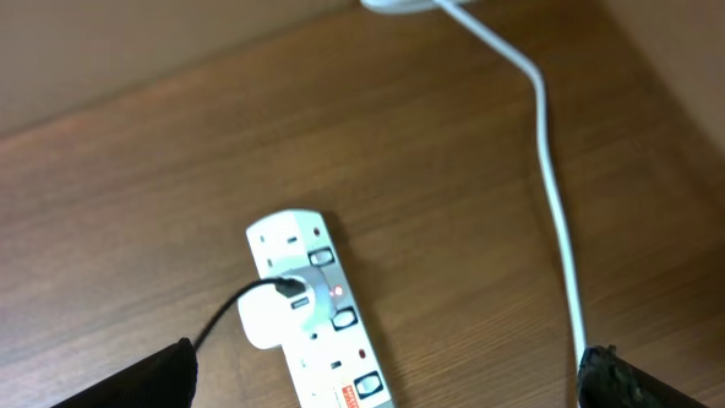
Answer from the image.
Query: Is the separation between the socket near (x=321, y=331) and the tool tip below 5 inches? (Y/N)
Result: N
